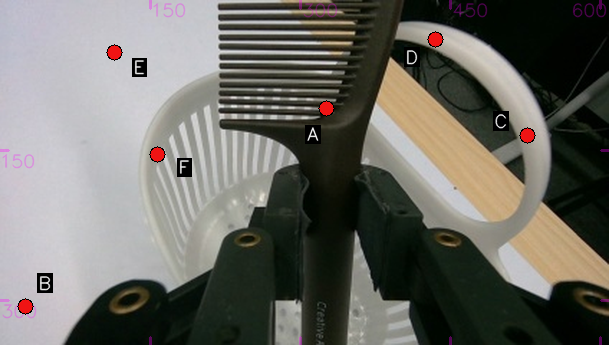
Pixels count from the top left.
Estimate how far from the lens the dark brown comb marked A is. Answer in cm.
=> Roughly 8.4 cm.
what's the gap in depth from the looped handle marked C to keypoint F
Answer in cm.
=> Roughly 2.7 cm.
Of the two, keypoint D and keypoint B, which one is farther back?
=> Keypoint B.
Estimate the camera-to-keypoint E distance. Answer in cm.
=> Roughly 25.4 cm.
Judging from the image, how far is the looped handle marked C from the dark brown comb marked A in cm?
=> Roughly 5.4 cm.
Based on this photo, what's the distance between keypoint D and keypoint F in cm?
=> Roughly 9.8 cm.
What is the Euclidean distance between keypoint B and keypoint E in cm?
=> Roughly 19.5 cm.
